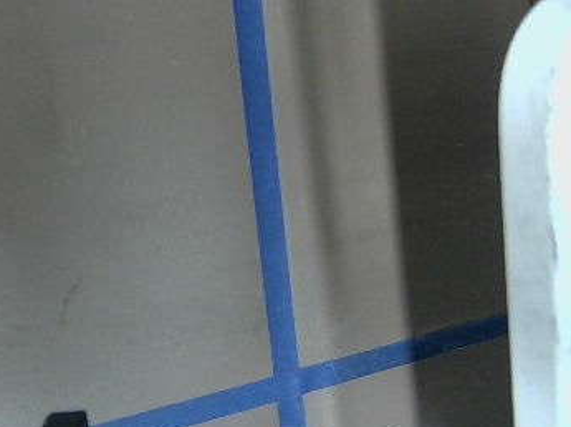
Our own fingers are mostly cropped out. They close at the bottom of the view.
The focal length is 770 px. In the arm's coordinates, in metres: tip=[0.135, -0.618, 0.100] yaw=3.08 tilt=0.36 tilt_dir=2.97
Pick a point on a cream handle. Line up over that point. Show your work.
Cream handle: at (550, 244)
Spot straight below the gripper: (189, 278)
Offset right in the image ≈ 0.024 m
Offset up in the image ≈ 0.046 m
Image right, in the arm's axes = (cos(yaw), sin(yaw)) = (cos(3.08), sin(3.08)) = (-0.998, 0.062)
Image up, in the arm's axes = (-sin(yaw), cos(yaw)) = (-0.062, -0.998)
Move = offset right × image right + offset up × image up = 0.024 × (-0.998, 0.062) + 0.046 × (-0.062, -0.998) = (-0.027, -0.044) m
Goal = tip + move = (0.135, -0.618) + (-0.027, -0.044) = (0.108, -0.662) m
Length of the move = √((-0.027)² + (-0.044)²) = 0.052 m
Lined up before moving (within 0.02 m)? 0.052 ≥ 0.02, so no
